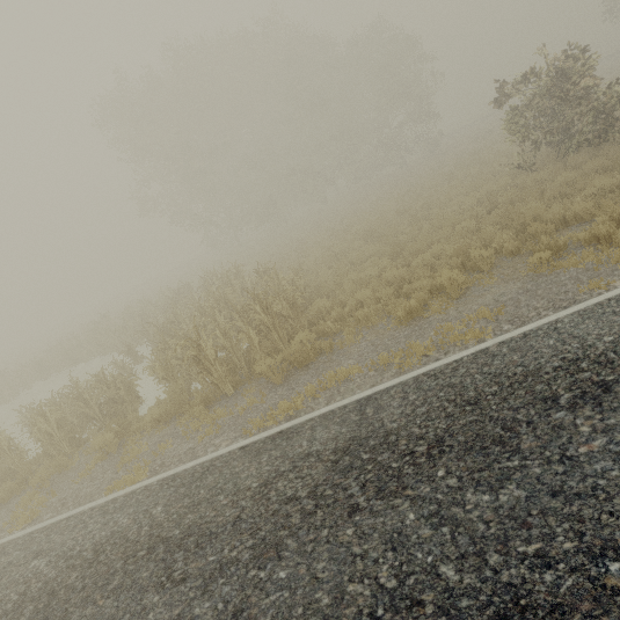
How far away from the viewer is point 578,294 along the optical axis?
6143 mm

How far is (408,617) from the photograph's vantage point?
283 cm

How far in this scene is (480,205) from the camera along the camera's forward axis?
44.9ft

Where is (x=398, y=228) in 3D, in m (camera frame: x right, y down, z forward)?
(3.56, -3.28, 15.32)

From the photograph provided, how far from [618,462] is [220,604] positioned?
12.8 ft

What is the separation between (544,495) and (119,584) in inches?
192

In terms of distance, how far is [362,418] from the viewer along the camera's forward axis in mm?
5379

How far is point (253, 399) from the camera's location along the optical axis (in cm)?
761

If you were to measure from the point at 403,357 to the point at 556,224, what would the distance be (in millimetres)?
5695

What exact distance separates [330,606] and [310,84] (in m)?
34.8

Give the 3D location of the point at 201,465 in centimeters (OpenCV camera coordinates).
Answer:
(-186, 264, 616)

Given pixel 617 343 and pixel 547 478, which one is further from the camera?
pixel 617 343

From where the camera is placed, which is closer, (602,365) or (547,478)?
(547,478)

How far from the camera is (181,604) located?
3782 millimetres

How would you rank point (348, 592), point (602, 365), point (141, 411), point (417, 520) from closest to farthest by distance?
point (348, 592) → point (417, 520) → point (602, 365) → point (141, 411)

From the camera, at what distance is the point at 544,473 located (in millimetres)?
3425

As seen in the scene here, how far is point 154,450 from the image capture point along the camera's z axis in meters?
7.76

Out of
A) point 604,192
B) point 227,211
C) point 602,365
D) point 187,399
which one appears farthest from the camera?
point 227,211

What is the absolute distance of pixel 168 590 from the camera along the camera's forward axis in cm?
401

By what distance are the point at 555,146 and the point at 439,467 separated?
47.3 feet

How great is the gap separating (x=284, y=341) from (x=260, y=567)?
563 centimetres
